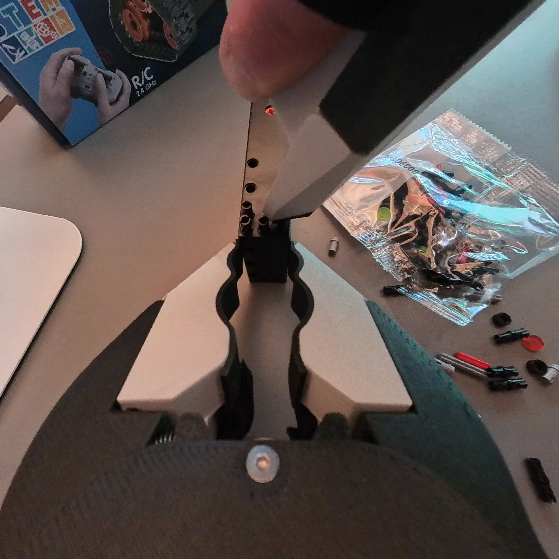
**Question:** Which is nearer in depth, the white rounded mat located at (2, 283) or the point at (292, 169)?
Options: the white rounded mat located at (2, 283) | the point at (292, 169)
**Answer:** the point at (292, 169)

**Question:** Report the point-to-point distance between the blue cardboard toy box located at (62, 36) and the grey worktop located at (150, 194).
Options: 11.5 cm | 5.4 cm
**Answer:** 11.5 cm

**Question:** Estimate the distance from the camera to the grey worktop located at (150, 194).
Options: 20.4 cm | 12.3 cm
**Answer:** 20.4 cm

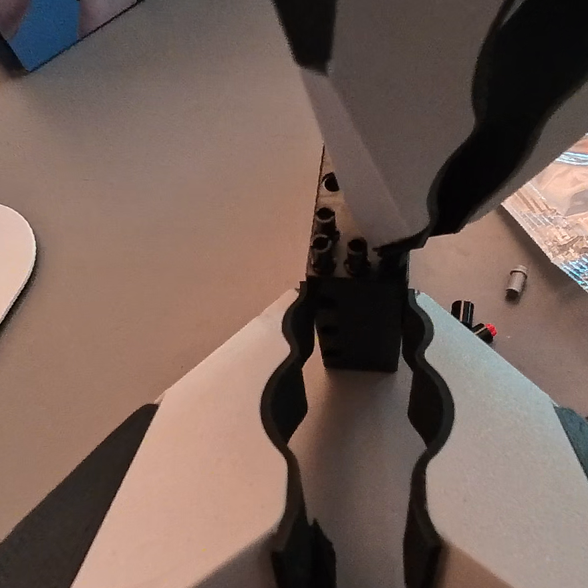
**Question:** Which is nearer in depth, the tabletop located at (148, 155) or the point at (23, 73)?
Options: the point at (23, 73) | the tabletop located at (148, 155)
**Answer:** the tabletop located at (148, 155)

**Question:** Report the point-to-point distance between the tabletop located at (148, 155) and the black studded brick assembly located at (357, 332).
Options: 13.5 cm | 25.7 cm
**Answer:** 13.5 cm

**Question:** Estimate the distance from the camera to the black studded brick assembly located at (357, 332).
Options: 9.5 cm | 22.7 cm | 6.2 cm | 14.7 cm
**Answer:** 14.7 cm

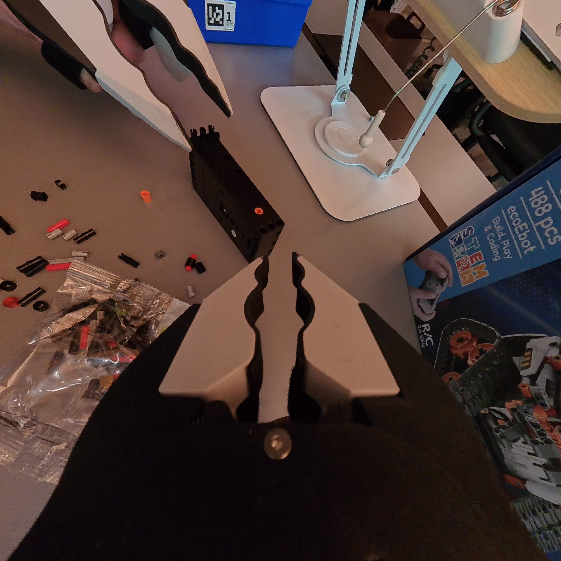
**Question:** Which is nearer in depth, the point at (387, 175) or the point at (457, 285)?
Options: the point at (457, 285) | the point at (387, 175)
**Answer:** the point at (457, 285)

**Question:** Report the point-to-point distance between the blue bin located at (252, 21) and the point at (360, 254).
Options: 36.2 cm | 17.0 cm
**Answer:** 36.2 cm

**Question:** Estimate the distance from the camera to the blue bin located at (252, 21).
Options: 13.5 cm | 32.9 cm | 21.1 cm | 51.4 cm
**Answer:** 32.9 cm

